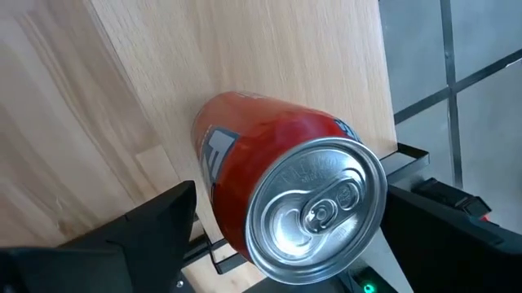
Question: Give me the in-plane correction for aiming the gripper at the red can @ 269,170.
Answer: 1.0 cm to the left, then 2.1 cm up.

